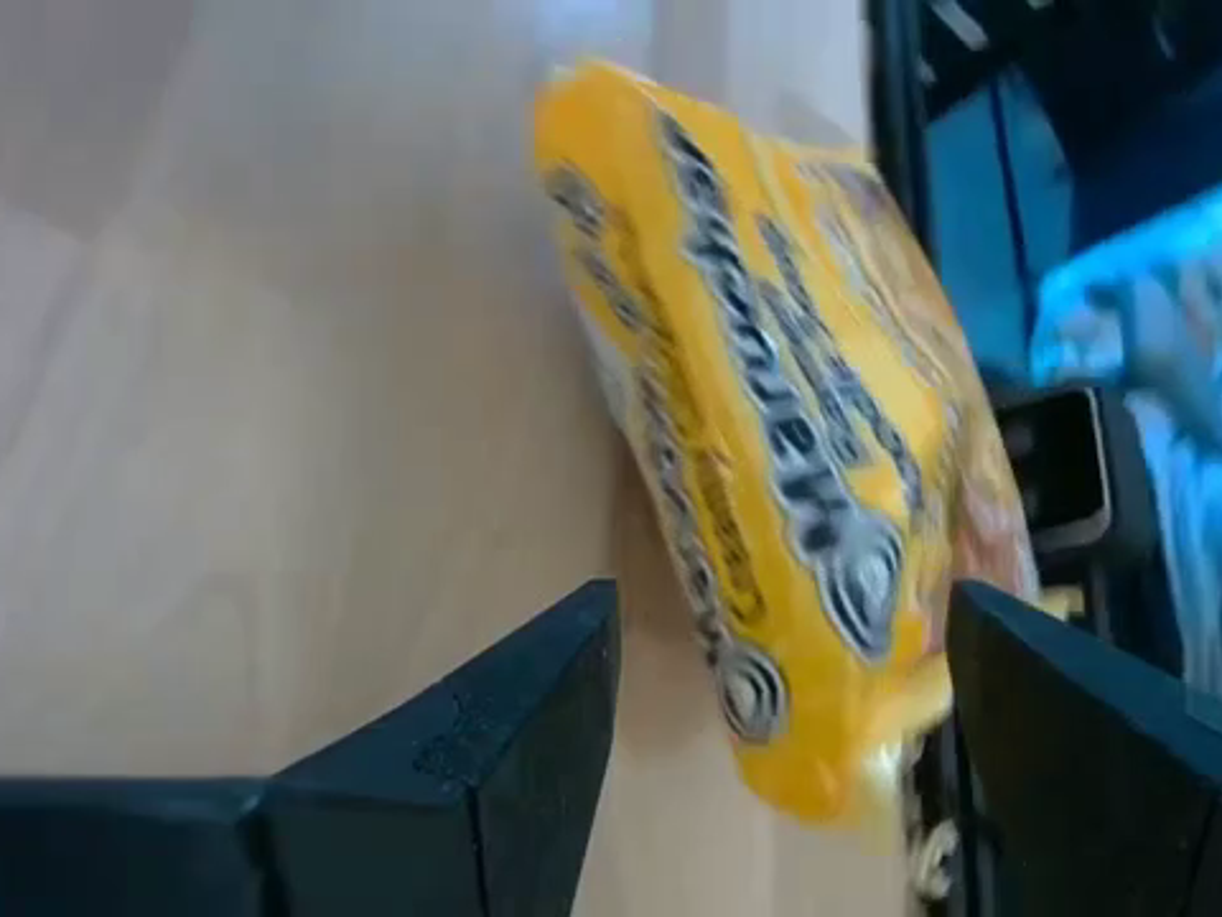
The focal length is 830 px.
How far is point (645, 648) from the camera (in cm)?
16.4
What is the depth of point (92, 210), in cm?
12.2
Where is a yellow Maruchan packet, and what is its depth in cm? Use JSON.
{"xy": [790, 383], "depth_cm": 13.8}
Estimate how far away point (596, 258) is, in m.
0.142
